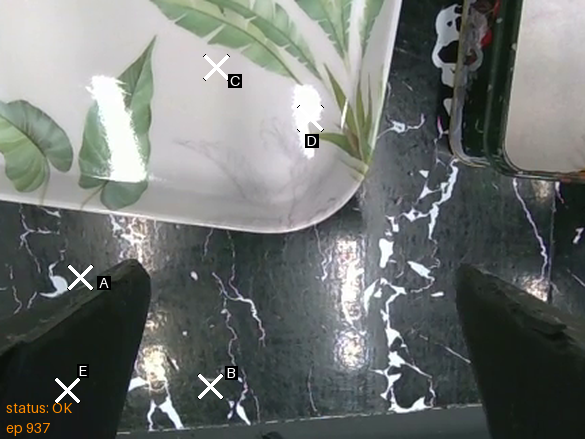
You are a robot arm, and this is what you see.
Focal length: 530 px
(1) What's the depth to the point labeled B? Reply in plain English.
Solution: Depth: 0.268 meters.
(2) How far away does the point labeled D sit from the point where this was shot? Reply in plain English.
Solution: About 0.239 meters.
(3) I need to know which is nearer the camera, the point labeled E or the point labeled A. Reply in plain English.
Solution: Looks like the point labeled E.
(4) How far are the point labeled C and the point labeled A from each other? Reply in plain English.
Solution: 0.117 meters
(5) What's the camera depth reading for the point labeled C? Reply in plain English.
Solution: It's about 0.231 meters away.
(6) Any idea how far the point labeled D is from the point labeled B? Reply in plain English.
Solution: It comes to 0.142 meters.
